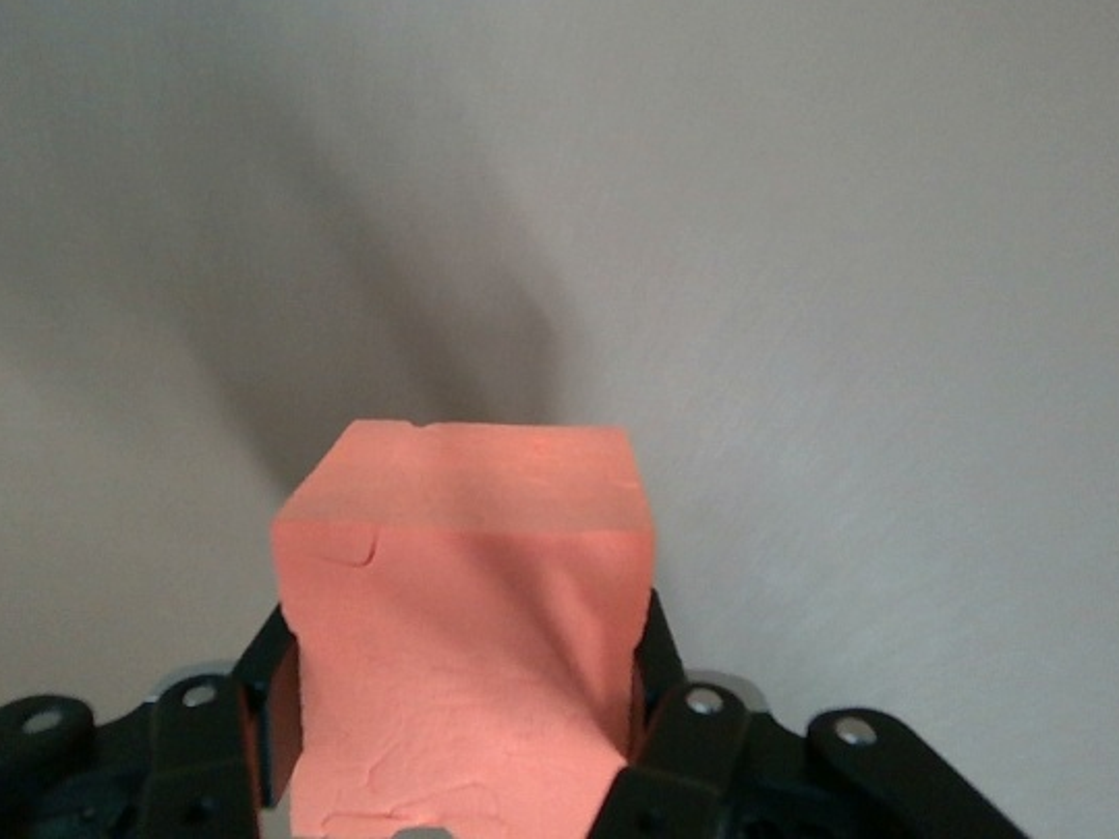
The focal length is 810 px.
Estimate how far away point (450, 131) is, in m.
0.201
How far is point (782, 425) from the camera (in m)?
0.214
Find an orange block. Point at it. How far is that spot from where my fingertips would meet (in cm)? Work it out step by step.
Where the fingertips would meet: at (474, 654), depth ~ 16.4 cm
Orange block: at (465, 564), depth ~ 12.8 cm
Forward = object depth - fingertip depth = 12.8 - 16.4 = -3.6 cm
Right of the fingertips ~ 0.1 cm
Down from the fingertips ~ -2.8 cm
Total distance = sqrt(forward**2 + right**2 + down**2) = sqrt((-3.6)**2 + 0.1**2 + (-2.8)**2) = 4.6 cm
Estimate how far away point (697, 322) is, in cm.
21.0
